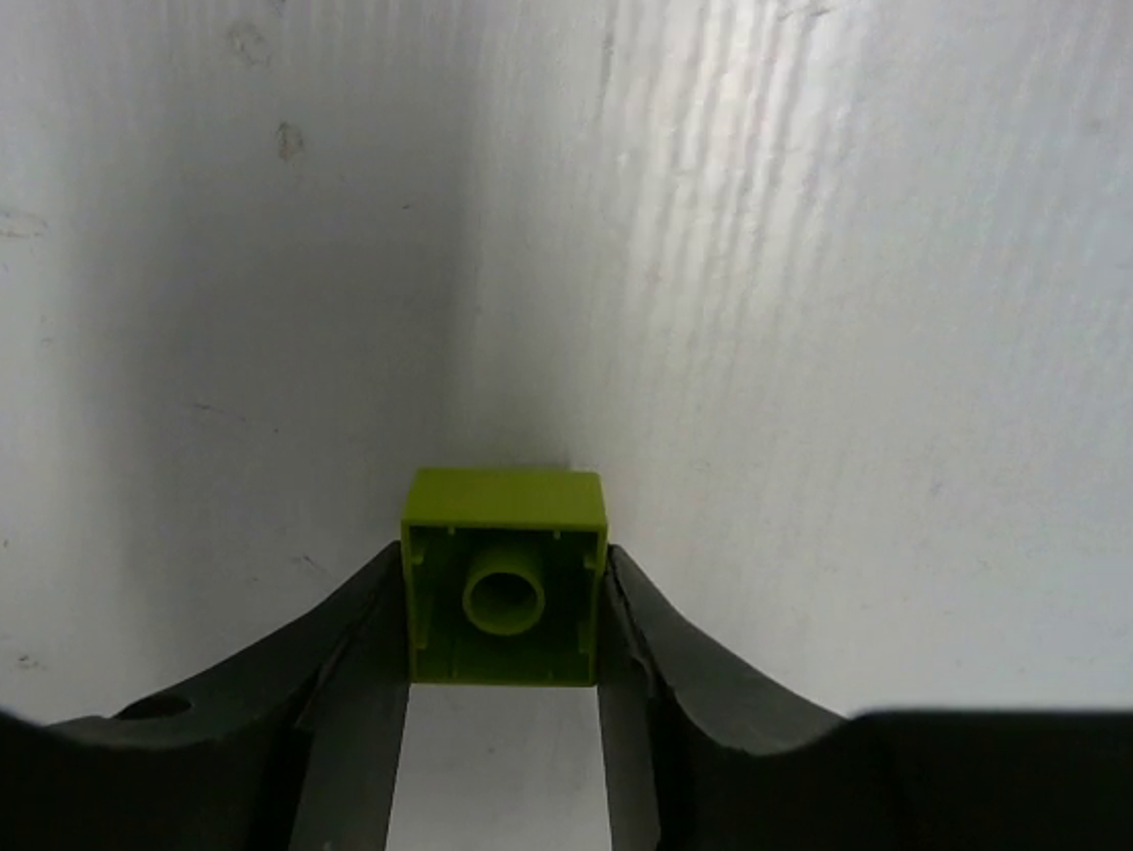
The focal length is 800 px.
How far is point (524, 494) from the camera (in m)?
0.135
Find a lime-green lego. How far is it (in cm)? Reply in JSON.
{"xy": [506, 545], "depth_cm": 13.2}
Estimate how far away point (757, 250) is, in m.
0.137
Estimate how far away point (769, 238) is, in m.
0.136
